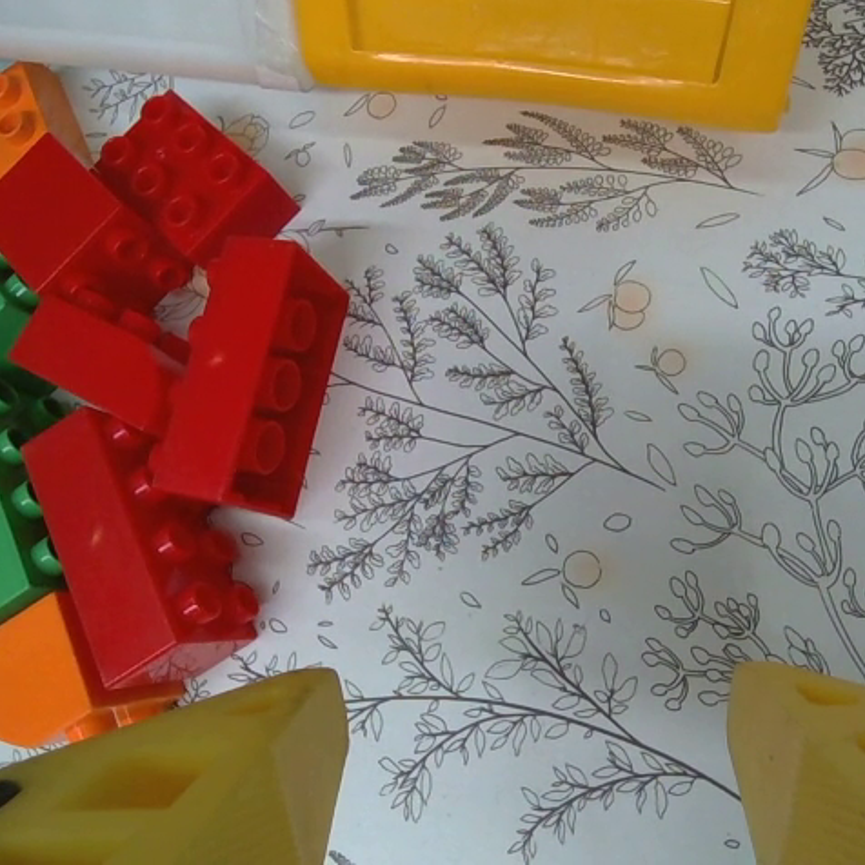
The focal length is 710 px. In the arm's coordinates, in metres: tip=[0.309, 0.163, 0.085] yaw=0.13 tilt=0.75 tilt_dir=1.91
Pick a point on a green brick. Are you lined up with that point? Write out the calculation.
Green brick: at (0, 566)
Spot straight below the gripper: (597, 674)
Error right in the image ≈ -0.132 m
Error up in the image ≈ 0.026 m
Image right, in the arm's axes = (cos(yaw), sin(yaw)) = (cos(0.13), sin(0.13)) = (0.992, 0.130)
Image up, in the arm's axes = (-sin(yaw), cos(yaw)) = (-0.130, 0.992)
Move = error right × image right + error up × image up = -0.132 × (0.992, 0.130) + 0.026 × (-0.130, 0.992) = (-0.134, 0.009) m
New position = tip + move = (0.309, 0.163) + (-0.134, 0.009) = (0.175, 0.172) m
Distance to move = √((-0.134)² + 0.009²) = 0.134 m
Lined up (within 0.02 m)? 0.134 ≥ 0.02, so no
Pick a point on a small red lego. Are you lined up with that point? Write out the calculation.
Small red lego: at (157, 600)
Spot straight below the gripper: (597, 674)
Error right in the image ≈ -0.090 m
Error up in the image ≈ 0.018 m
Image right, in the arm's axes = (cos(yaw), sin(yaw)) = (cos(0.13), sin(0.13)) = (0.992, 0.130)
Image up, in the arm's axes = (-sin(yaw), cos(yaw)) = (-0.130, 0.992)
Move = error right × image right + error up × image up = -0.090 × (0.992, 0.130) + 0.018 × (-0.130, 0.992) = (-0.092, 0.006) m
New position = tip + move = (0.309, 0.163) + (-0.092, 0.006) = (0.217, 0.169) m
Distance to move = √((-0.092)² + 0.006²) = 0.092 m
Lined up (within 0.02 m)? 0.092 ≥ 0.02, so no
